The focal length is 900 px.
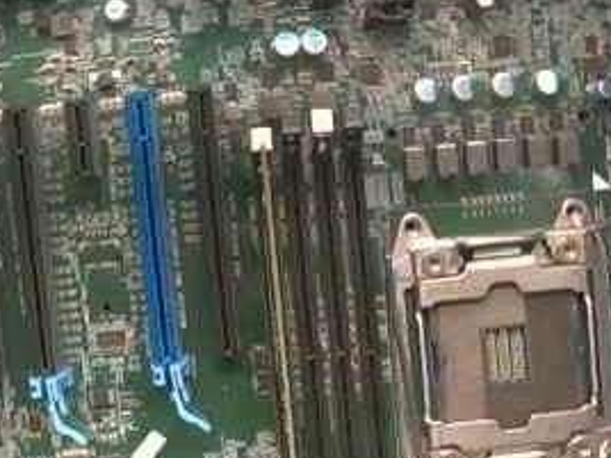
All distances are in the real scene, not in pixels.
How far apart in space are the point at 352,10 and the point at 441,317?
0.110m

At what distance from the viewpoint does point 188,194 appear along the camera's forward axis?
30.8 cm

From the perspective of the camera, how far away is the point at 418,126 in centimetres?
31.1

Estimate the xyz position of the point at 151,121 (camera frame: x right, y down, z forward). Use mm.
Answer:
(-51, -35, 297)

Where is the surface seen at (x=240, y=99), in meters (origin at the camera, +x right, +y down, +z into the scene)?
(-0.022, -0.044, 0.308)

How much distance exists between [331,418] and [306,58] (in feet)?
0.408

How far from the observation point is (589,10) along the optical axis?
314mm

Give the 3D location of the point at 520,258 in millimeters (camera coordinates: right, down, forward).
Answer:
(74, 10, 310)

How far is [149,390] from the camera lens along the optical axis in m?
0.310

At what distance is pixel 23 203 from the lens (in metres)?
0.296

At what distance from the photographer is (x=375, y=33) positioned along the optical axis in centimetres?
30.9

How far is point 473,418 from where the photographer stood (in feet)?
1.028

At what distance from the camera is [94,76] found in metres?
0.304

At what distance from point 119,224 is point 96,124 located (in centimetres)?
3.5

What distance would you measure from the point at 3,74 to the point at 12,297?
76 mm

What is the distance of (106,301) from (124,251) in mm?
18

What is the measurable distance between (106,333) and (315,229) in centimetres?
8.1

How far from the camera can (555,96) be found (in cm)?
31.4
